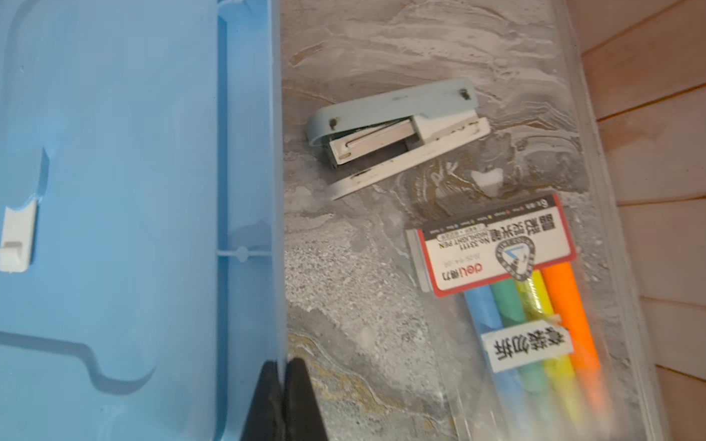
Estimate the distance between the camera and the spot at [11, 355]. -> 10.7 cm
How far does the spot at [72, 51] lie from the point of view of this shot? -> 11.6 cm
I'm wondering how far the spot at [460, 210] is from the spot at [552, 361]. -> 9.5 cm
How much depth separates the spot at [89, 259] from the spot at [460, 210]? -> 13.6 cm
From this vantage point, how far off is the spot at [122, 207]? -> 10.5 cm
Find the depth of the spot at [211, 378]. -> 9.7 cm
Give me the range from the camera to the spot at [552, 361]. -> 23.4 cm
